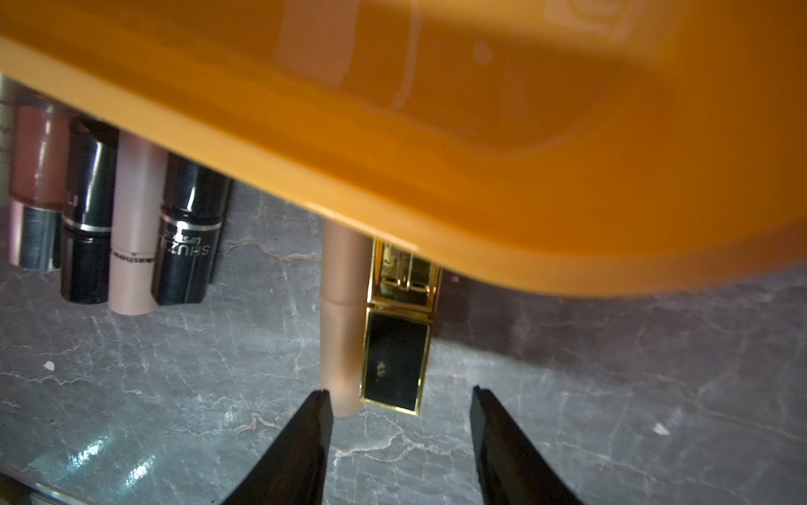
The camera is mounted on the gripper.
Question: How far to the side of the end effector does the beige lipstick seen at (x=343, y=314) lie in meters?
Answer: 0.020 left

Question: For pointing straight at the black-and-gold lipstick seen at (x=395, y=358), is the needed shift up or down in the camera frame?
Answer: up

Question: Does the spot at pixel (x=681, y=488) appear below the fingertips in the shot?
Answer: yes

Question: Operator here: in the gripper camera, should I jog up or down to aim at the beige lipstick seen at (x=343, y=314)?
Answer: up

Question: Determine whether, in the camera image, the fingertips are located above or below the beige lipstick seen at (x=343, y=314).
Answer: below

